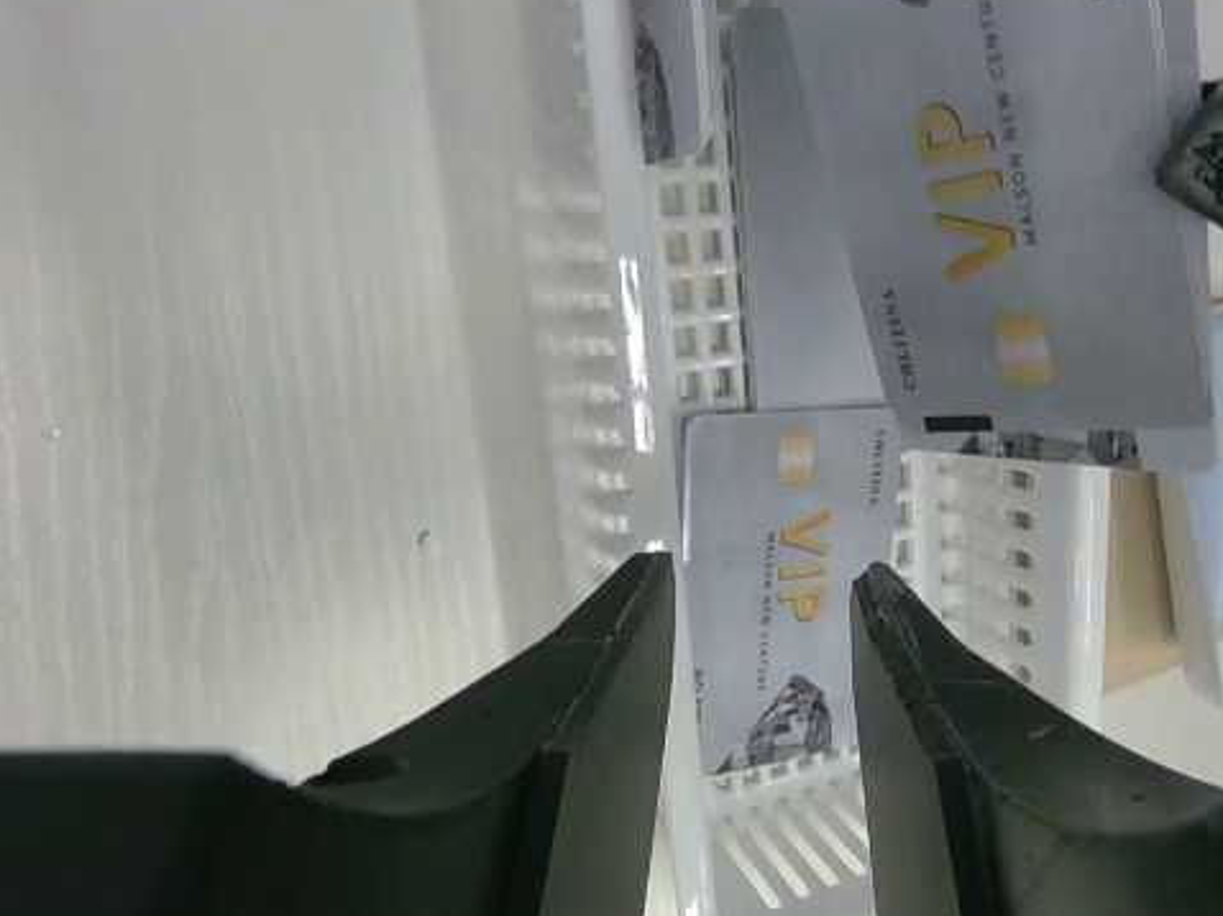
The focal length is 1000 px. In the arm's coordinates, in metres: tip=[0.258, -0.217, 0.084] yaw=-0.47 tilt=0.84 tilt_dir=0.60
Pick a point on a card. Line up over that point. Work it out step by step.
Card: at (791, 489)
Where the gripper would land: (606, 507)
Offset right in the picture ≈ 0.042 m
Offset up in the picture ≈ 0.000 m
Picture right, in the arm's axes = (cos(yaw), sin(yaw)) = (cos(-0.47), sin(-0.47)) = (0.892, -0.453)
Picture up, in the arm's axes = (-sin(yaw), cos(yaw)) = (0.453, 0.892)
Move = offset right × picture right + offset up × picture up = 0.042 × (0.892, -0.453) + 0.000 × (0.453, 0.892) = (0.037, -0.019) m
New position = tip + move = (0.258, -0.217) + (0.037, -0.019) = (0.295, -0.236) m
Distance to move = √(0.037² + (-0.019)²) = 0.042 m
Lined up before moving (within 0.02 m)? 0.042 ≥ 0.02, so no
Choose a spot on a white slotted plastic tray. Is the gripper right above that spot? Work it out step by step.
White slotted plastic tray: at (1001, 541)
Where the gripper would land: (606, 507)
Offset right in the picture ≈ 0.094 m
Offset up in the picture ≈ -0.016 m
Picture right, in the arm's axes = (cos(yaw), sin(yaw)) = (cos(-0.47), sin(-0.47)) = (0.892, -0.453)
Picture up, in the arm's axes = (-sin(yaw), cos(yaw)) = (0.453, 0.892)
Move = offset right × picture right + offset up × picture up = 0.094 × (0.892, -0.453) + (-0.016) × (0.453, 0.892) = (0.077, -0.057) m
New position = tip + move = (0.258, -0.217) + (0.077, -0.057) = (0.335, -0.274) m
Distance to move = √(0.077² + (-0.057)²) = 0.096 m
Lined up (within 0.02 m)? 0.096 ≥ 0.02, so no
